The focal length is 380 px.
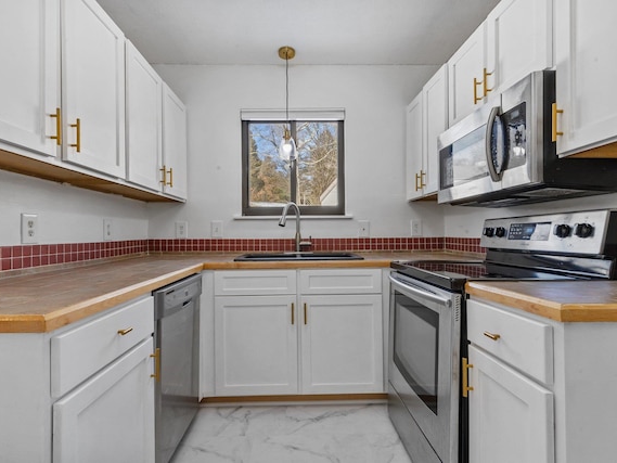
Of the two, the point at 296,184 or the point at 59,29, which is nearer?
the point at 59,29

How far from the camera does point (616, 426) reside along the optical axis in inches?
34.2

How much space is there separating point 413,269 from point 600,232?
67cm

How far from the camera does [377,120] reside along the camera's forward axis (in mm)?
2779

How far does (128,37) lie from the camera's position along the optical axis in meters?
2.34

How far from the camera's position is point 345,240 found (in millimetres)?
2755

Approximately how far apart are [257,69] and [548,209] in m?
2.07

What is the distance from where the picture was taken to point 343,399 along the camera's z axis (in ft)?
7.04

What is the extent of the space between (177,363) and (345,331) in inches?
35.6

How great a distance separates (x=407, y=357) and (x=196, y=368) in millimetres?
1060

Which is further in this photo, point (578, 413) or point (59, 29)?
point (59, 29)

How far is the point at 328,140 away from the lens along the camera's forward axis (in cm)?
285

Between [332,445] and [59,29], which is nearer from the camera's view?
[59,29]

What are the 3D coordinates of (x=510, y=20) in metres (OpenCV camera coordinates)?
(0.79, -0.82, 1.49)

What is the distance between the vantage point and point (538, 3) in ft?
4.31

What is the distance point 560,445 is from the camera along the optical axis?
89cm

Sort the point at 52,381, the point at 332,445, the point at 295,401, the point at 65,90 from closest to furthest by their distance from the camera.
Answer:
the point at 52,381 → the point at 65,90 → the point at 332,445 → the point at 295,401

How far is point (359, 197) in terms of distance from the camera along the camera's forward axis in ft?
9.13

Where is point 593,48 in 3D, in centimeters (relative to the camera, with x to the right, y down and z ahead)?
(82, -53, 110)

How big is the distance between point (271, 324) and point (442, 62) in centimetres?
221

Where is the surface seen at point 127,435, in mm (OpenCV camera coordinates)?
(-561, 631, 1169)

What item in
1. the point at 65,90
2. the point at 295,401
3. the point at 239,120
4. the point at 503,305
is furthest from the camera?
the point at 239,120

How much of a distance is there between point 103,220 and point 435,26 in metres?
2.23
